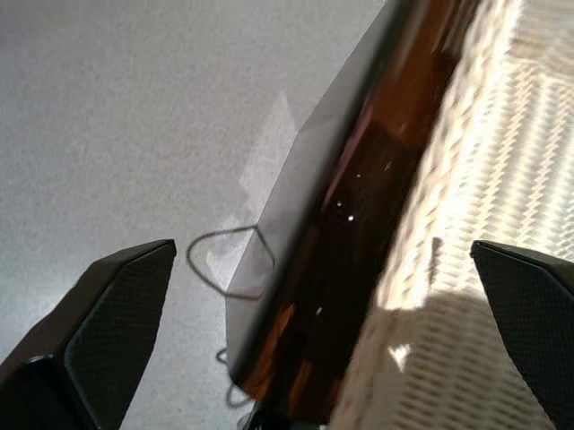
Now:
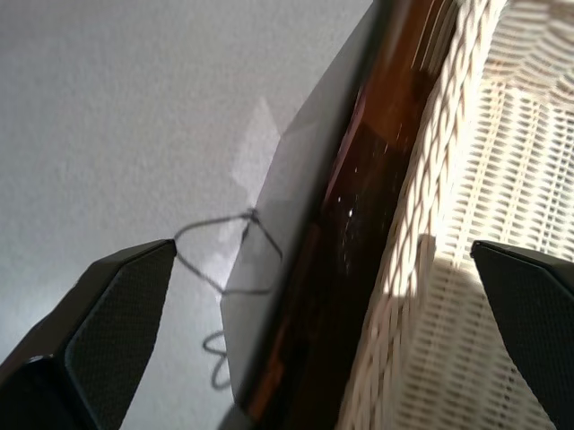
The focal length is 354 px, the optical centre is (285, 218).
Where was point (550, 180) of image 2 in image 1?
[572, 178]
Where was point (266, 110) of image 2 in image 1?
[285, 105]
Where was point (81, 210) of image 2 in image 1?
[95, 193]
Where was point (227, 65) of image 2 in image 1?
[249, 59]
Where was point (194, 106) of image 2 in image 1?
[213, 97]
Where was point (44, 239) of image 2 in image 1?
[58, 219]
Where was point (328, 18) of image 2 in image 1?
[354, 16]
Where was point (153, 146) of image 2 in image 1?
[171, 134]
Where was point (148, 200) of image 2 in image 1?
[161, 187]
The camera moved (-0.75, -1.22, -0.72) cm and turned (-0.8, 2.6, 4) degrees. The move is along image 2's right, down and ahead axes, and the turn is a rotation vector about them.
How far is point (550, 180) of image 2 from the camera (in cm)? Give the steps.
Same point in image 1: (572, 178)
Lens distortion: small
Corrected for the turn = (572, 178) rotated by (0.8, -2.6, -4) degrees = (543, 156)
Disparity in y = 156 − 180 = -24 px
Pixels from centre = 156 − 218 = -62 px
Depth = (focal length × move down − pixels from centre × move ahead) ÷ disparity = (354 × (-1.22) − (-62) × (-0.72)) ÷ (-24) = (-431.88 − 44.64) ÷ (-24) = -476.52 ÷ (-24) = 19.9 cm
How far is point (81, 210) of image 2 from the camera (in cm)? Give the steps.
Same point in image 1: (95, 193)
Lens distortion: small
Corrected for the turn = (95, 193) rotated by (0.8, -2.6, -4) degrees = (72, 202)
Disparity in x = 72 − 81 = -9 px, too small to triangulate
Estimated depth ≈ 53.1 cm
